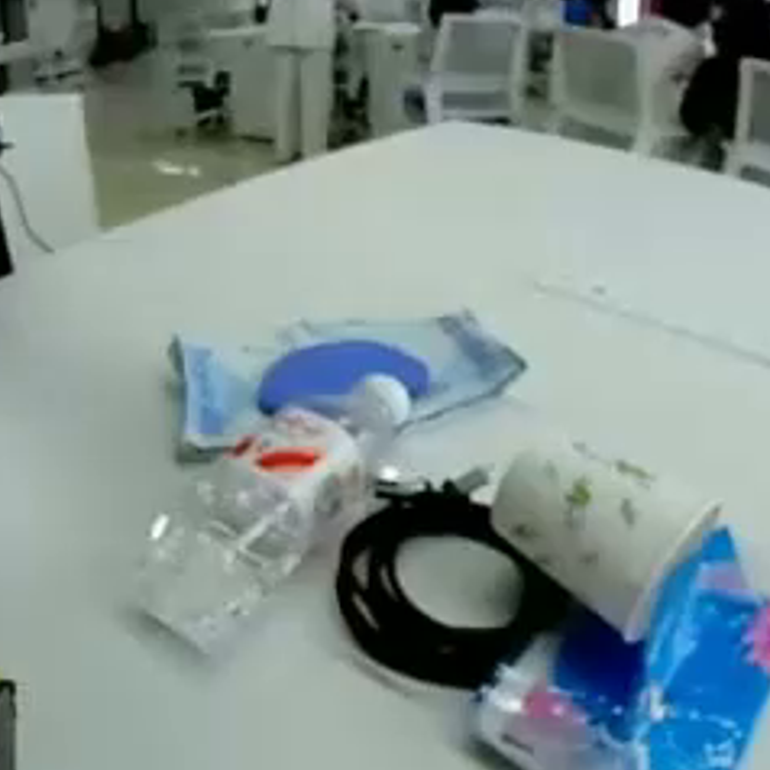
How wide should I open the fingers to get around the cup?
a. 21 mm
b. 56 mm
c. 35 mm
d. 91 mm
b

How far off is the cup from whoever took this picture?
a. 486 mm
b. 250 mm
b

